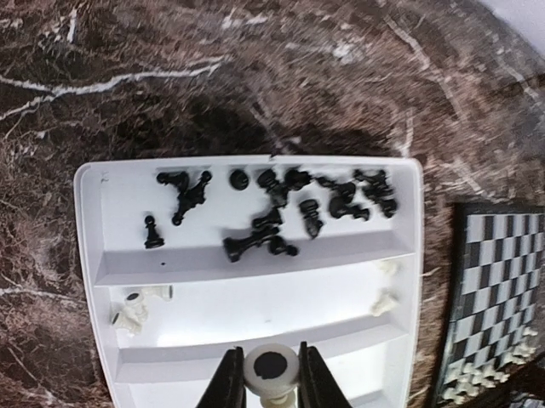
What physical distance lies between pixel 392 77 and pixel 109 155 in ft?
0.942

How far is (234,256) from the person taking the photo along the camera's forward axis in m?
0.214

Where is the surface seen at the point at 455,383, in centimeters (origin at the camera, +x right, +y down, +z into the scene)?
(25.9, 24.4, 28.8)

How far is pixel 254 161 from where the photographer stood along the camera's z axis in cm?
19.4

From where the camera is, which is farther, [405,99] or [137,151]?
[405,99]

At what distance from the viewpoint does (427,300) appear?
287 millimetres

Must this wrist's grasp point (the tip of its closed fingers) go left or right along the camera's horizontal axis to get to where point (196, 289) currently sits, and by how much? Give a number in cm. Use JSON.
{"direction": "left", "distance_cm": 5.7}

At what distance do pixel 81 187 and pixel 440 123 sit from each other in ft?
1.185

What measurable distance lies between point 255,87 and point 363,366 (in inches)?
11.50

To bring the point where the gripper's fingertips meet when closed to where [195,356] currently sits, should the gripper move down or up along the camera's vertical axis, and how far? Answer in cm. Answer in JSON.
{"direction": "down", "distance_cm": 7.4}

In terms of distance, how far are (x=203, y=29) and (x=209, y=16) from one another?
1.6 cm

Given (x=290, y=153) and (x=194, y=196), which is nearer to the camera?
(x=194, y=196)

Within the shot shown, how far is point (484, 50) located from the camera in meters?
0.331

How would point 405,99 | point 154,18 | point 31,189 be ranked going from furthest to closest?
point 405,99
point 154,18
point 31,189

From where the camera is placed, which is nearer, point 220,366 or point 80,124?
point 220,366

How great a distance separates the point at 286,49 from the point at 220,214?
162 millimetres

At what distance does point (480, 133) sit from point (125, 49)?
1.410 feet

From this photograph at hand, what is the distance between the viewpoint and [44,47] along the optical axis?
0.188 meters

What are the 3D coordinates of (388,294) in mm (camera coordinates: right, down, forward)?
(122, 88, 263)

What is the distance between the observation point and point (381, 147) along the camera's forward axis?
0.884 ft

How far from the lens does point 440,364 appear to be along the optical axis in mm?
284

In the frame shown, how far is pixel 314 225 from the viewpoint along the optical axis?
238 mm

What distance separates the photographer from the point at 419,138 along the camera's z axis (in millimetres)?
283

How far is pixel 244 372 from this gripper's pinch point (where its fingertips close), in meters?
0.014

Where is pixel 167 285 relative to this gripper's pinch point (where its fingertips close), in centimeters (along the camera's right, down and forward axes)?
(-7.2, 0.3, 10.1)

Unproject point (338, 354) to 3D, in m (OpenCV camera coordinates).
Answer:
(0.063, 0.129, 0.226)

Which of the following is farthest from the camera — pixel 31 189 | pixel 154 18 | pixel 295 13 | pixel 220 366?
pixel 295 13
